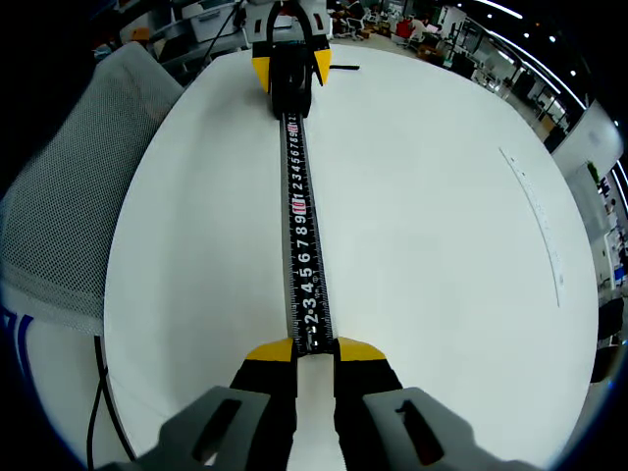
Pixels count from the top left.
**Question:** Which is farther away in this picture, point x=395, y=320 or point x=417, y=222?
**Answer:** point x=417, y=222

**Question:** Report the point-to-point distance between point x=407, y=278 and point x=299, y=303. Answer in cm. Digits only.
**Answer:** 8.2

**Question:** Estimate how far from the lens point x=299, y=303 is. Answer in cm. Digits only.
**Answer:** 12.4

